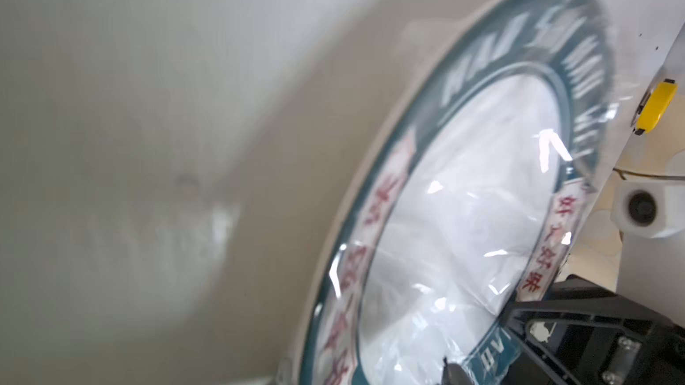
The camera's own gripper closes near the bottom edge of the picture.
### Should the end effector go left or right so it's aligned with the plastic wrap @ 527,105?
From what I can see, right.

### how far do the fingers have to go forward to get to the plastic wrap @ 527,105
1.3 inches more.

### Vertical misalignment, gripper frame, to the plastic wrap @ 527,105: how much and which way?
You need 2.9 inches up.

